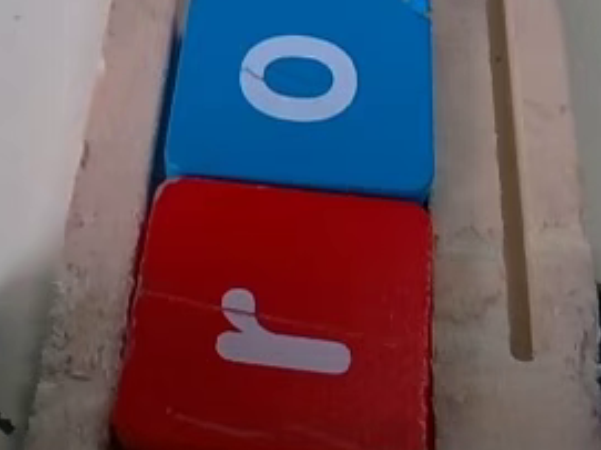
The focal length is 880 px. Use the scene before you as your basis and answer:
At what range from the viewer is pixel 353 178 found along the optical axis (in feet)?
0.328

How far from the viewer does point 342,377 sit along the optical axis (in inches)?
3.46

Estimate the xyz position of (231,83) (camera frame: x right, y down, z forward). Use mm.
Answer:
(-8, -17, 106)

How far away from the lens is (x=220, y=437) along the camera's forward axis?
83mm

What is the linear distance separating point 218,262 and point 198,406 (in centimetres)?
1.6

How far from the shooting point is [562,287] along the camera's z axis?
0.102 metres

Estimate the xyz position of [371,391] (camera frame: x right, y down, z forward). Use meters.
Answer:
(0.007, 0.016, 0.087)

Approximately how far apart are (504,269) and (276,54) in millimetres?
37

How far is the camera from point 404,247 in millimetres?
96

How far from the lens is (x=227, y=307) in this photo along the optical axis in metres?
0.090

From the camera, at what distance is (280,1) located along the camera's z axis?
113 mm

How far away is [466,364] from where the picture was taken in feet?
0.318

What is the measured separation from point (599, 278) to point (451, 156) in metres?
0.024

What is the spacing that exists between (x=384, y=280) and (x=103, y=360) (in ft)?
0.102

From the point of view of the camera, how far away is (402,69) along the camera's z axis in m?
0.108

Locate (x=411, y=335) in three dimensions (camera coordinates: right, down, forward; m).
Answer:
(0.011, 0.011, 0.091)

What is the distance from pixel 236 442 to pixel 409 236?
0.030 m
